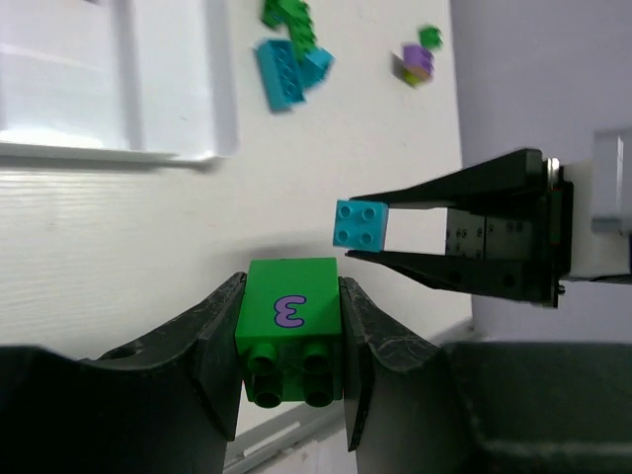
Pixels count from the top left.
Is point x=331, y=43 nearer to the point the photo was taken from than point x=545, y=240? No.
Is the gap between the camera and point x=538, y=102 smaller than 1 m? Yes.
Distance from point x=538, y=102 to point x=490, y=272? 0.586 m.
Could you estimate how far point x=144, y=366 is from the camera? 0.061 m.
Point x=490, y=272 or point x=159, y=452: which one is nearer the camera? Point x=159, y=452.
Where along the depth axis is point x=17, y=296, counting from the camera? 0.248 m.
